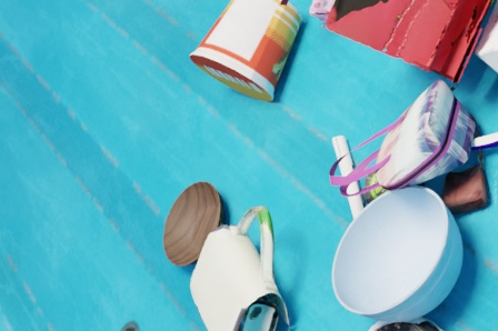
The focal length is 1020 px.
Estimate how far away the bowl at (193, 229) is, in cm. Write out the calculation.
Endpoints: (214, 187), (167, 258)
True size ≈ 11.6 cm
Size in pixels = √((214 − 167)² + (258 − 187)²) = 85 px
Depth = focal length × true size ÷ size in pixels = 1020 × 11.6 ÷ 85 = 139.2 cm
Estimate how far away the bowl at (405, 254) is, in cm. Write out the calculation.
Endpoints: (396, 189), (396, 321)
True size ≈ 13.9 cm
Size in pixels = 321 − 189 = 132 px
Depth = focal length × true size ÷ size in pixels = 1020 × 13.9 ÷ 132 = 107.4 cm
